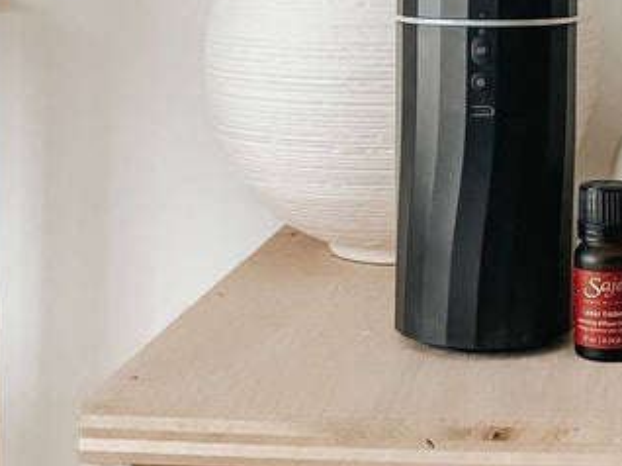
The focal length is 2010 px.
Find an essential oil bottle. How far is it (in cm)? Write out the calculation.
Position in the image: (607, 273)
Edges: (607, 181), (607, 359)
Size in the image = 359 - 181 = 178 px
Actual size ≈ 6.7 cm
Distance = focal length × actual size / size in the image = 2010 × 6.7 / 178 = 75.7 cm
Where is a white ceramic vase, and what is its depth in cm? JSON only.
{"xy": [343, 24], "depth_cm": 85.8}
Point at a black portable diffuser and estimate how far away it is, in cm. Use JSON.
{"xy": [484, 138], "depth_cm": 76.1}
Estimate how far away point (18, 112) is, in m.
1.05
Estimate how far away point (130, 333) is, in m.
1.05
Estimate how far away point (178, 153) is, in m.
1.05
